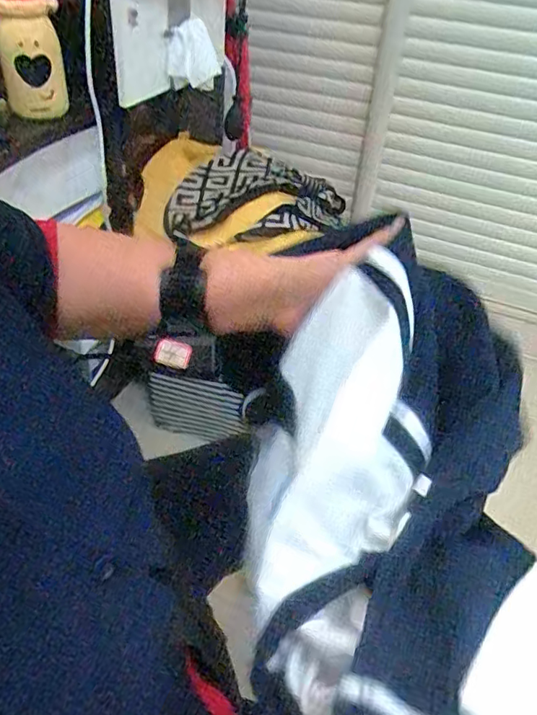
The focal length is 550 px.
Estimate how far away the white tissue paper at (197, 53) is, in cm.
102.9
